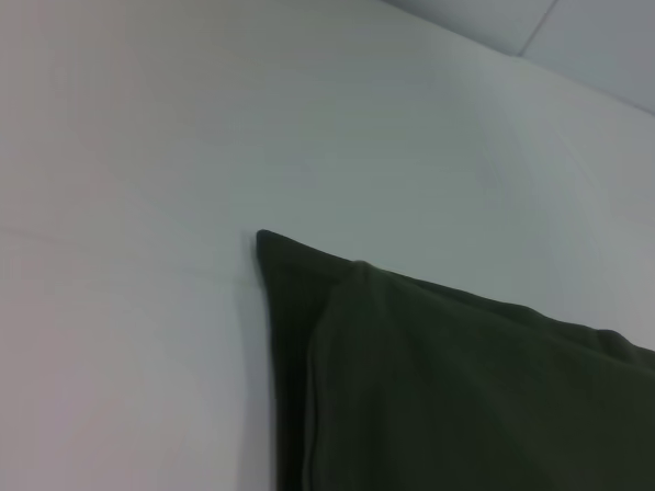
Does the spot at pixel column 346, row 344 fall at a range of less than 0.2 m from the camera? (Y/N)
N
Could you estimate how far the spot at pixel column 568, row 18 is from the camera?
about 0.918 m
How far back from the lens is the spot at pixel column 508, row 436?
about 0.342 m
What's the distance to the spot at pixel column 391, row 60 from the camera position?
about 0.695 m
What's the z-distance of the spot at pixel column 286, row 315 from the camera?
about 0.337 m
